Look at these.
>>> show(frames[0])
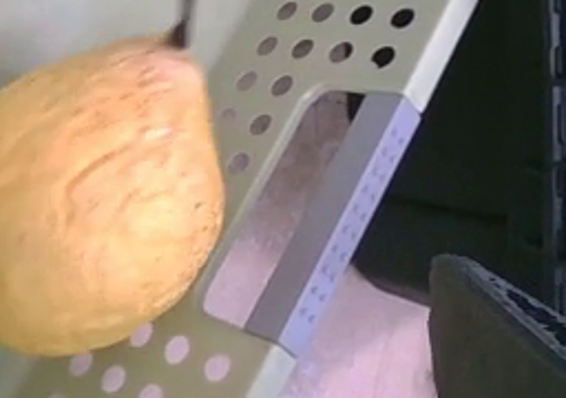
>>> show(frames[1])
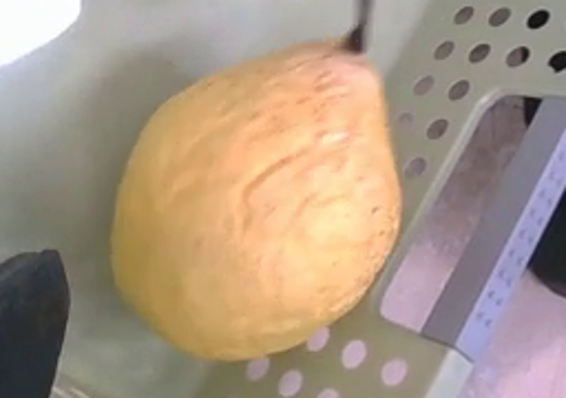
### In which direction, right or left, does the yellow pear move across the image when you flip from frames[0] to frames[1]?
Right.

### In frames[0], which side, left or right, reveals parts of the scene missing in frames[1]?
Right.

